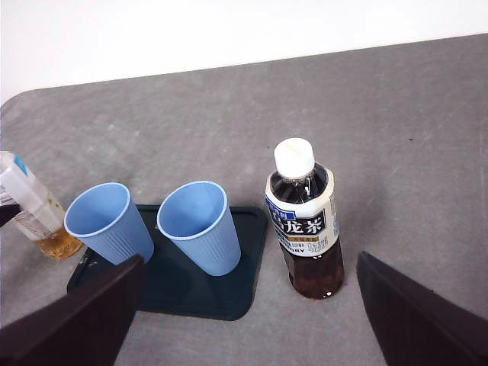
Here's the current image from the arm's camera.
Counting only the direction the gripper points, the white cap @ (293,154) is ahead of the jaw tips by 15.1 cm.
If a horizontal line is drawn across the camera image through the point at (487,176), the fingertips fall below it.
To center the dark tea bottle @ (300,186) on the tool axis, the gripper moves 4.0 cm to the right and 3.2 cm down.
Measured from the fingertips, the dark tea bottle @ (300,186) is 16.1 cm away.
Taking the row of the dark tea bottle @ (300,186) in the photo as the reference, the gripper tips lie below it.
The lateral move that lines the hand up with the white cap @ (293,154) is 3.3 cm to the right.
